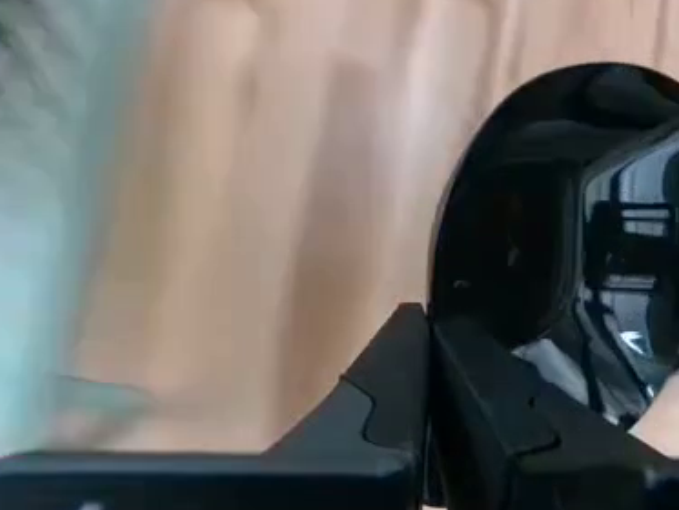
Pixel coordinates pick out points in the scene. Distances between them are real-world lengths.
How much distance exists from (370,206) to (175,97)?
11.2 centimetres

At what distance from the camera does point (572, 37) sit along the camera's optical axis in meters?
0.314

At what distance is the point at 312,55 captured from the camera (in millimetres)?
305

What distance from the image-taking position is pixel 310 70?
304 millimetres

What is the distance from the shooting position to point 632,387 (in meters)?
0.126

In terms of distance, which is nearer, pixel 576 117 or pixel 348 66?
pixel 576 117

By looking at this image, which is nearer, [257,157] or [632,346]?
[632,346]

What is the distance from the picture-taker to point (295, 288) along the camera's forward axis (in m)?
0.297

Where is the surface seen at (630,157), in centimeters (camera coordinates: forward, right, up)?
(12.3, 6.4, 2.1)

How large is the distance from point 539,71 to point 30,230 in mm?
273

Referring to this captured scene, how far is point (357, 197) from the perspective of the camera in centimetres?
30.2

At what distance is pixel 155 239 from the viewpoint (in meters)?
0.294

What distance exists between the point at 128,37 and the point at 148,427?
0.630ft

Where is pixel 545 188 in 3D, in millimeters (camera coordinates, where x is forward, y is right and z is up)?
(122, 44, 14)

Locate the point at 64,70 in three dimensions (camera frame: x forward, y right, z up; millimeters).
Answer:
(297, -135, 92)

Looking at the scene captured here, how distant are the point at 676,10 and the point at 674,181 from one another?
259 mm

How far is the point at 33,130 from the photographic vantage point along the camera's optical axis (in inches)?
11.60

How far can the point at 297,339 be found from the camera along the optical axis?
295mm

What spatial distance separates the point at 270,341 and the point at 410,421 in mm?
234

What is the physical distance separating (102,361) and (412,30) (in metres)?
0.229

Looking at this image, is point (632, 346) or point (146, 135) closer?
point (632, 346)
